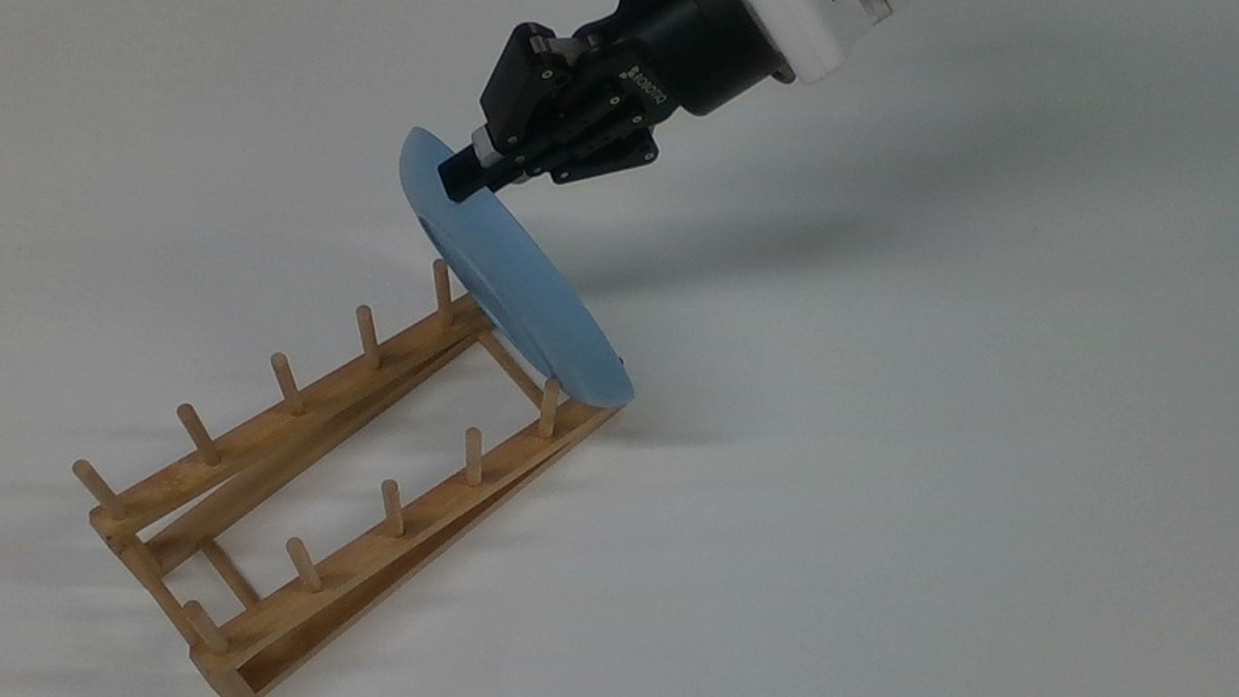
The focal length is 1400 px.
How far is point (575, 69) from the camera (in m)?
0.65
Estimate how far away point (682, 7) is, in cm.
62.9
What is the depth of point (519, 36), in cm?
63.8
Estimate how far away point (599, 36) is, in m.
0.65
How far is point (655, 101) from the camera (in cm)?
68.8
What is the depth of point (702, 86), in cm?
64.5
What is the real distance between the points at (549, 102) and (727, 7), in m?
0.10
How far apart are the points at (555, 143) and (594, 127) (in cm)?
2.1
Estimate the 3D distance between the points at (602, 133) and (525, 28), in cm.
7.3
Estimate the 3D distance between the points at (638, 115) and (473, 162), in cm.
8.4
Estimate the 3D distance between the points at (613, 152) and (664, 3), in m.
0.10
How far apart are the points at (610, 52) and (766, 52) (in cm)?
7.2
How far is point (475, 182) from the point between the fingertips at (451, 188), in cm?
2.1
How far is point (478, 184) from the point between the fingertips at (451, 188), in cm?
2.1
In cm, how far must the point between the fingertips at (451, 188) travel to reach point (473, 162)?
2.8
